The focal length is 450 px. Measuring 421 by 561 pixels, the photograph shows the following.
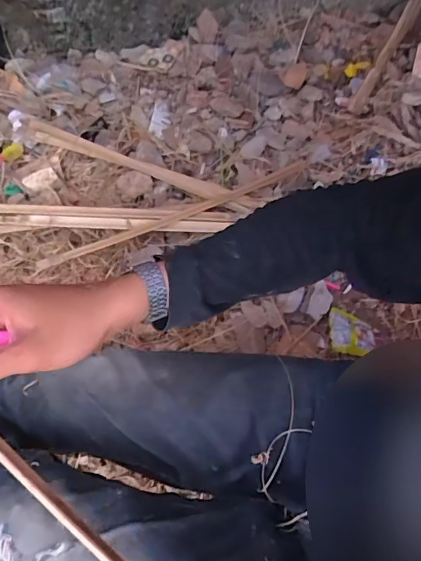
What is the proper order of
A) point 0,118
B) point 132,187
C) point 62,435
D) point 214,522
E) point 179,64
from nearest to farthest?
point 214,522, point 62,435, point 132,187, point 0,118, point 179,64

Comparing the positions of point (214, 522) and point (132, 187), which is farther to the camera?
point (132, 187)

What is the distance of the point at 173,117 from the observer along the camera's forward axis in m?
1.083

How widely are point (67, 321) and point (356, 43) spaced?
1.271 m

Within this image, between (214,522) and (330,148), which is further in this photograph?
(330,148)

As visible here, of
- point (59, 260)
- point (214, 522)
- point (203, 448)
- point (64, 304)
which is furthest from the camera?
point (59, 260)

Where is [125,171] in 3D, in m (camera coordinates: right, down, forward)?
(-0.188, -0.241, 0.990)

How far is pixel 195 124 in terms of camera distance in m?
1.082

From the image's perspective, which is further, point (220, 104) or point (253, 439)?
point (220, 104)

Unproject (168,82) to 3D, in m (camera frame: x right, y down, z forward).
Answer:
(-0.110, -0.518, 1.160)

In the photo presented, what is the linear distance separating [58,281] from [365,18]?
1216mm

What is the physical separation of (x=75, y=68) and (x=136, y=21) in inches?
8.59

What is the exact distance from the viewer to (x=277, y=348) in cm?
83.5

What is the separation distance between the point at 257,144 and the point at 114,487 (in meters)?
0.809

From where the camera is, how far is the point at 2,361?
0.323 m

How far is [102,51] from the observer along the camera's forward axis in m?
1.202

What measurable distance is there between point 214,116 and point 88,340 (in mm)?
869

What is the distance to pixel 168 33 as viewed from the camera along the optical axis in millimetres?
1245

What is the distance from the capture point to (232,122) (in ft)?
3.555

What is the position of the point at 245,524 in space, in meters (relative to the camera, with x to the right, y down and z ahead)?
(0.036, 0.251, 0.471)

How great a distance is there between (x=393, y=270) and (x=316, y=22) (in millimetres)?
1126

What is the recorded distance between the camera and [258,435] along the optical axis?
1.652 feet

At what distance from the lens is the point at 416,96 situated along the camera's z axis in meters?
1.097
